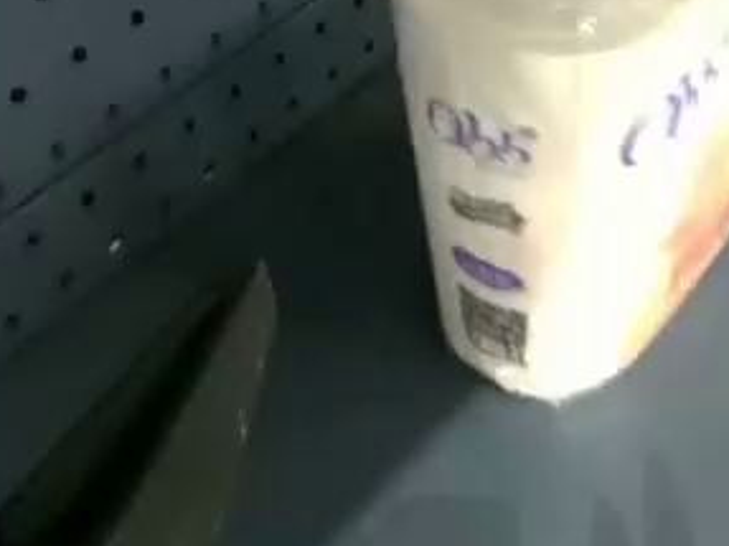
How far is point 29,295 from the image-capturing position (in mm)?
378

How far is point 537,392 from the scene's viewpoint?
291mm

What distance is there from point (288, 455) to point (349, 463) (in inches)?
0.94

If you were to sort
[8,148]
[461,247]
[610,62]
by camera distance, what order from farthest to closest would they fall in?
[8,148], [461,247], [610,62]

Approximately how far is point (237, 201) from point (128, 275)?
0.187 ft

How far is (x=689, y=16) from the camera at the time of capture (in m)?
0.180

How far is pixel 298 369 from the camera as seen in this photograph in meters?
0.334

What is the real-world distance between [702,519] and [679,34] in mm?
155

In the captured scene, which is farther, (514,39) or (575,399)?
(575,399)

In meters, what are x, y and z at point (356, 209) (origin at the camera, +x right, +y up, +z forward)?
(-0.002, 0.028, 0.380)

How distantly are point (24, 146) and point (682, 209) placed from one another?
25.3 centimetres

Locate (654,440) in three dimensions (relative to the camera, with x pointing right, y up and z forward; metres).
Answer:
(0.099, -0.057, 0.271)

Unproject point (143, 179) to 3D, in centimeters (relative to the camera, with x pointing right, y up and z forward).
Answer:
(-9.2, 3.9, 38.7)

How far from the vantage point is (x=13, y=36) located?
13.34 inches

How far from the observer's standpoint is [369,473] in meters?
0.297

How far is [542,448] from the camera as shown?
282mm

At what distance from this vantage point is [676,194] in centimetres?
23.2

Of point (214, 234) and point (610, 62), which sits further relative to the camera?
point (214, 234)

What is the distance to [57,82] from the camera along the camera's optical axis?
1.164ft

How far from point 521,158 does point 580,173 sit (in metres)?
0.015

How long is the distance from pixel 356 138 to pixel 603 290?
0.197 meters

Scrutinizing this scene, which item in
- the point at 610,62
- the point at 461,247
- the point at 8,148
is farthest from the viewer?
the point at 8,148

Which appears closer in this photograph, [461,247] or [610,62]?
[610,62]
